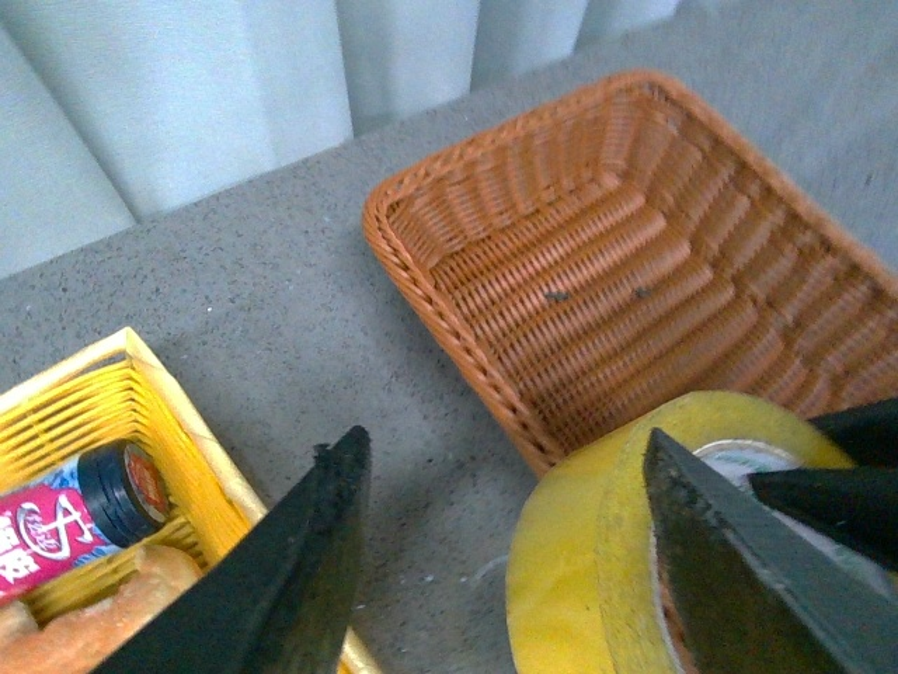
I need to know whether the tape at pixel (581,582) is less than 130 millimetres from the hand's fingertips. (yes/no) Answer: yes
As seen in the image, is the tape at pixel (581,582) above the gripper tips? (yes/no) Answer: no
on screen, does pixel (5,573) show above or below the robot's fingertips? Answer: below
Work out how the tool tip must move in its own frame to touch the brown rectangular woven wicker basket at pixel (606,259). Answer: right 95 millimetres, then down 69 millimetres, then forward 272 millimetres
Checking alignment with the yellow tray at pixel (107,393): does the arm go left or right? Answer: left
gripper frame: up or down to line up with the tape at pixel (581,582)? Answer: down
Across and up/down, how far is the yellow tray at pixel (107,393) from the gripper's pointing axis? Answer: left 173 millimetres, then down 85 millimetres
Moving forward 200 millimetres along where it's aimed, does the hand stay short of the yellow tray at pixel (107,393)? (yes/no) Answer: no
